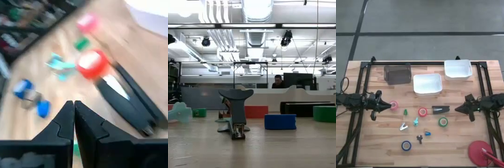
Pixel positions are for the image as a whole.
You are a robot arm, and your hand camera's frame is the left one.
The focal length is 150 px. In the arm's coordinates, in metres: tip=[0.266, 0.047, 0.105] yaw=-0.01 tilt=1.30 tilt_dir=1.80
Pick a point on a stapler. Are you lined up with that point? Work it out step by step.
Stapler: pixel (128, 107)
Going straight down, the gripper lands at: (141, 163)
Error right in the image ≈ 0.014 m (as if seen from straight overhead; perspective puts the point's pixel left of the landing spot)
Error up in the image ≈ 0.058 m
Image right, in the arm's axes = (cos(yaw), sin(yaw)) = (cos(-0.01), sin(-0.01)) = (1.000, -0.010)
Image up, in the arm's axes = (-sin(yaw), cos(yaw)) = (0.010, 1.000)
Move = error right * image right + error up * image up = 0.014 * (1.000, -0.010) + 0.058 * (0.010, 1.000) = (0.015, 0.058) m
Goal = tip + move = (0.266, 0.047) + (0.015, 0.058) = (0.281, 0.105) m
Length of the move = sqrt(0.015^2 + 0.058^2) = 0.060 m
Lined up (within 0.02 m)? 0.060 >= 0.02, so no
